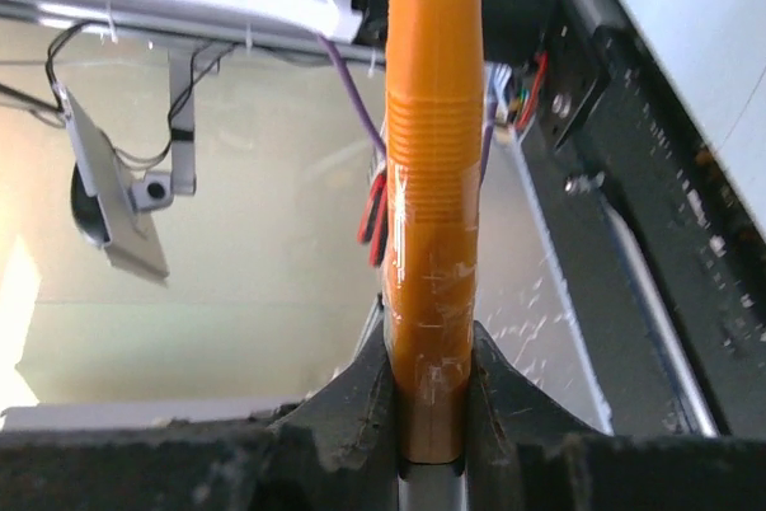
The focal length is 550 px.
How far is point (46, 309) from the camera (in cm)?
145.6
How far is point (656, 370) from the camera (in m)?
0.290
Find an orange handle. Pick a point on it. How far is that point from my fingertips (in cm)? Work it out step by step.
Where the fingertips would meet: at (432, 328), depth ≈ 14.9 cm
Orange handle: at (436, 26), depth ≈ 8.4 cm
Ahead = object depth - fingertip depth = 8.4 - 14.9 = -6.5 cm
Right of the fingertips ≈ 0.1 cm
Down from the fingertips ≈ -5.4 cm
Distance = √(ahead² + right² + down²) = √((-6.5)² + 0.1² + (-5.4)²) = 8.5 cm
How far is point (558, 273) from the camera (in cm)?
38.5
